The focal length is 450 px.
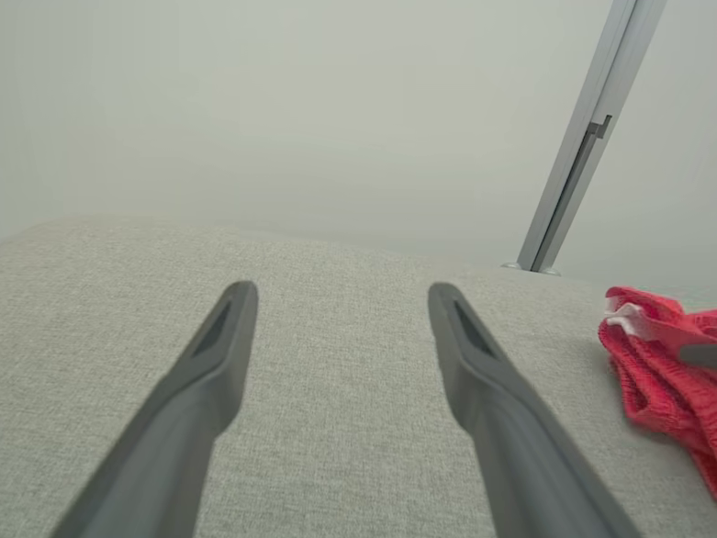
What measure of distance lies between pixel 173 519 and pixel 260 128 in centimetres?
70.7

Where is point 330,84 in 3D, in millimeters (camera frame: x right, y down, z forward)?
(-41, -275, 668)

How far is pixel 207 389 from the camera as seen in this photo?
0.244ft

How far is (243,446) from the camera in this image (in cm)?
23.1

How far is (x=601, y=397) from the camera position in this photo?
29.9cm

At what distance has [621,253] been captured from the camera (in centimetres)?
76.8

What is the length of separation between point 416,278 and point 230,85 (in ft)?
1.50

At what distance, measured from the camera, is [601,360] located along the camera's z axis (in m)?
0.34

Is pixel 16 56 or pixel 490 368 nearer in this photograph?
pixel 490 368

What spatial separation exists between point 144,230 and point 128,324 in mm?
163

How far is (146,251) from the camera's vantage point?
0.40 metres

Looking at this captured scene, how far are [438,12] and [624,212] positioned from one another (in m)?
0.43

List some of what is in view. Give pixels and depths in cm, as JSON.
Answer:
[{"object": "grey metal post", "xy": [595, 113], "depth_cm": 66.8}]

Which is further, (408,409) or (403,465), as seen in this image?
(408,409)

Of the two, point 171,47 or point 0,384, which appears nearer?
point 0,384

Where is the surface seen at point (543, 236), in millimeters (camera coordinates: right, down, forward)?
(312, -56, 764)

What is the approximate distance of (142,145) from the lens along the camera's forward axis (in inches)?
28.97

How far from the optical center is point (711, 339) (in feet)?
0.84
